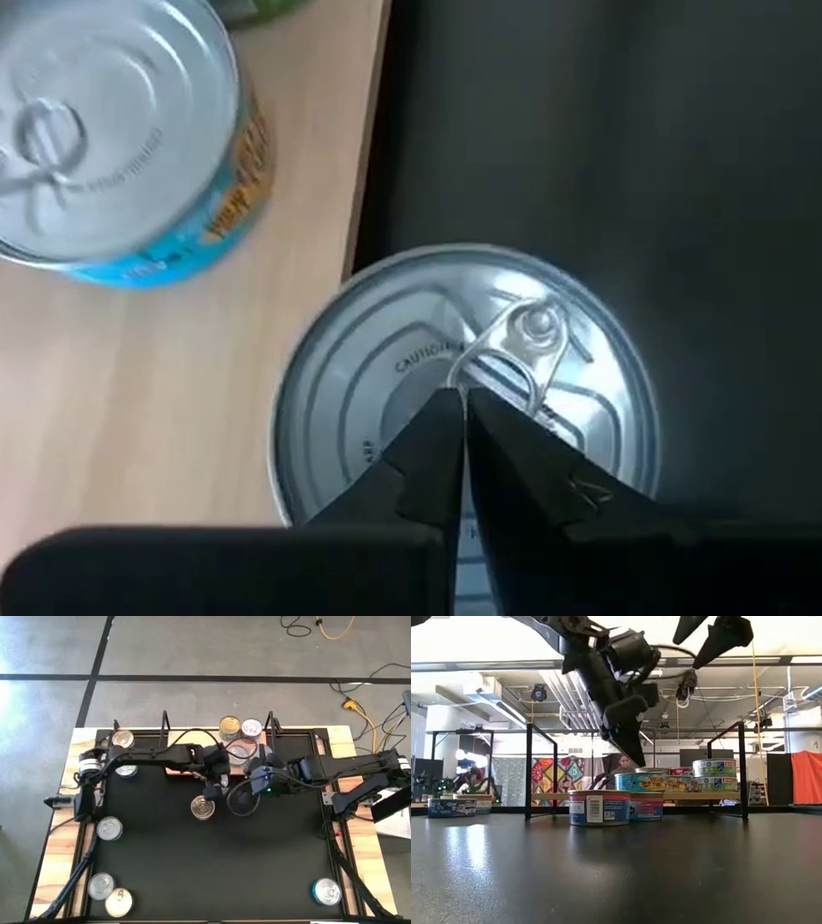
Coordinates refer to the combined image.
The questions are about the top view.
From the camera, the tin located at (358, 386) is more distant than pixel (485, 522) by 43 mm.
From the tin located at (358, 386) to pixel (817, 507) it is 160 mm.
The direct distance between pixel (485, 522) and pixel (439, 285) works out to 59 mm.
